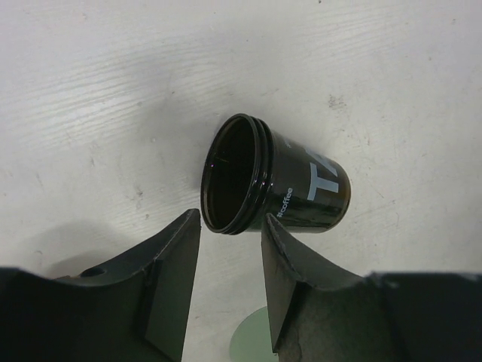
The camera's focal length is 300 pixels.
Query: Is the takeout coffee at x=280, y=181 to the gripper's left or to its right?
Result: right
